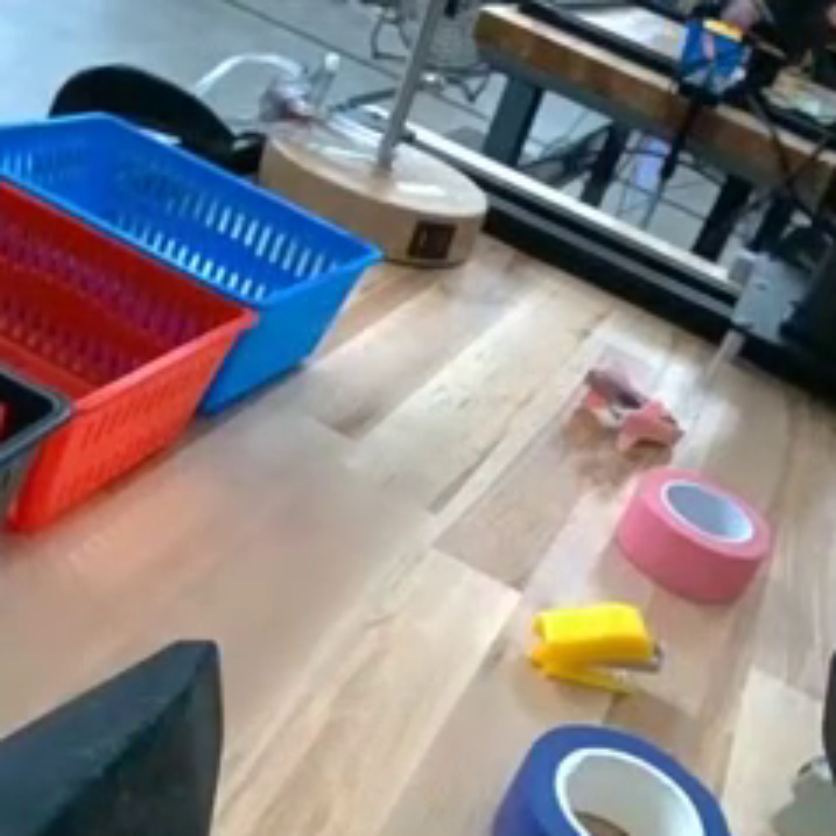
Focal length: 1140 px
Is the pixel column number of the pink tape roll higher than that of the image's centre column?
yes

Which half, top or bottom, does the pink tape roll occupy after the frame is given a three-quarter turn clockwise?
top

